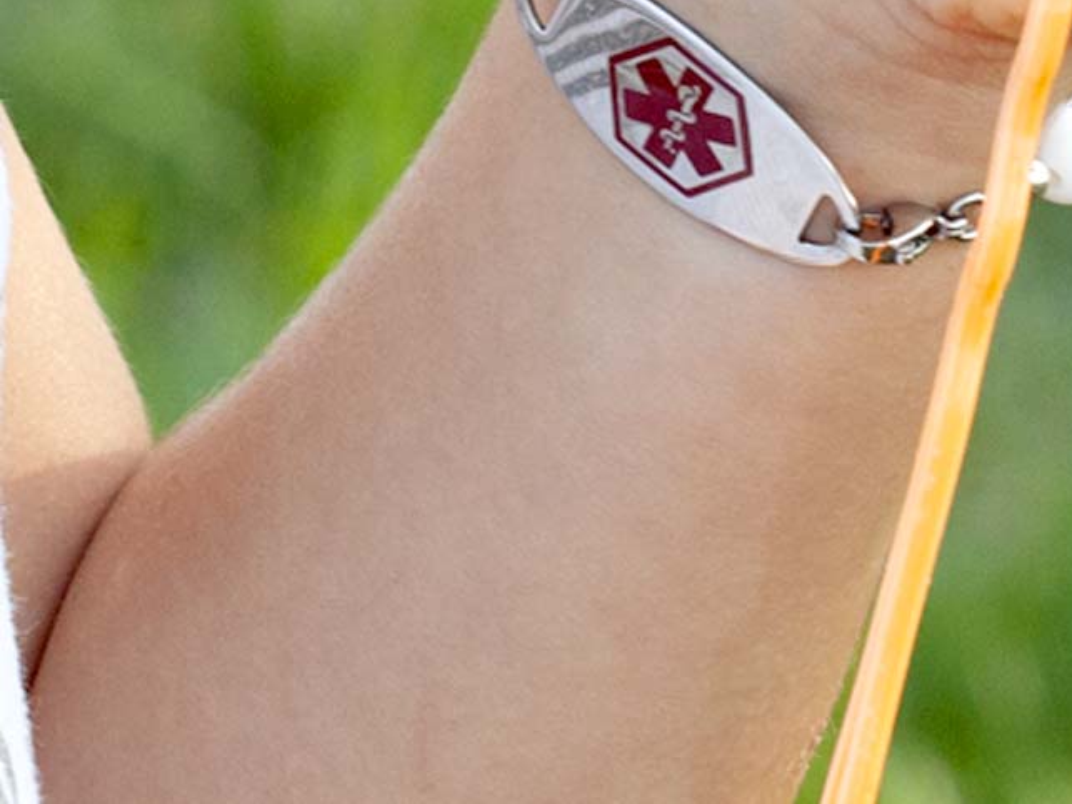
the red medical symbol camera range (centimeters):
39.9
range to the point at <731, 291> (centimeters):
40.1
the medical alert bracelet depth (centimeters):
39.8
depth of the point at <520, 27> (centimeters):
41.3
